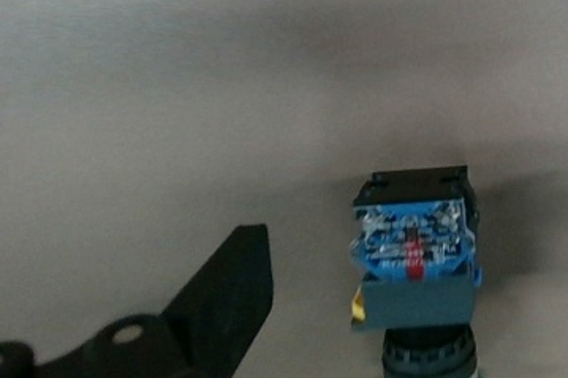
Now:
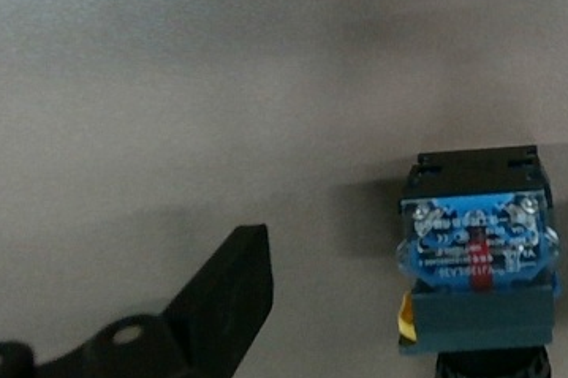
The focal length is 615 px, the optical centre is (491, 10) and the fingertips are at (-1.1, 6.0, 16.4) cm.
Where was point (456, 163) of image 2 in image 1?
[400, 179]
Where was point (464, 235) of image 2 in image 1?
[401, 234]
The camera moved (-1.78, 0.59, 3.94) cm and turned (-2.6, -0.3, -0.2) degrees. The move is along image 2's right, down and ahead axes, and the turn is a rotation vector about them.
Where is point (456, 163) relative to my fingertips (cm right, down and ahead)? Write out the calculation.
Same point in image 1: (400, 179)
Lens distortion: small
With the camera's turn undone = (400, 179) rotated by (2.6, 0.3, 0.2) degrees = (404, 149)
Parallax in x = 404 - 456 = -52 px
Pixels from centre = 404 - 491 = -87 px
Depth = (focal length · move right - pixels from centre · move ahead) / parallax = (615 · (-1.78) - (-87) · 3.94) / (-52) = (-1094.7 - (-342.78)) / (-52) = -751.92 / (-52) = 14.5 cm
Right of the camera = (x - centre x) · depth / focal length = (456 - 491) · 14.5 / 615 = -0.8 cm
Down from the camera = (y - centre y) · depth / focal length = (163 - 10) · 14.5 / 615 = 3.6 cm
Offset = (right, down, depth) - fingertips = (-0.8, 3.6, 14.5) - (-1.1, 6.0, 16.4) = (0.3, -2.4, -1.9) cm
Is that point where the fingertips would close? no
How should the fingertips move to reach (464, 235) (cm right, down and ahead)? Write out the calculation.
Same point in image 1: (401, 234)
Lens distortion: small
With the camera's turn undone = (401, 234) rotated by (2.6, 0.3, 0.2) degrees = (405, 202)
Parallax in x = 405 - 464 = -59 px
Pixels from centre = 405 - 491 = -86 px
Depth = (focal length · move right - pixels from centre · move ahead) / parallax = (615 · (-1.78) - (-86) · 3.94) / (-59) = (-1094.7 - (-338.84)) / (-59) = -755.86 / (-59) = 12.8 cm
Right of the camera = (x - centre x) · depth / focal length = (464 - 491) · 12.8 / 615 = -0.6 cm
Down from the camera = (y - centre y) · depth / focal length = (235 - 10) · 12.8 / 615 = 4.7 cm
Offset = (right, down, depth) - fingertips = (-0.6, 4.7, 12.8) - (-1.1, 6.0, 16.4) = (0.5, -1.3, -3.6) cm
Is that point where the fingertips would close? maybe
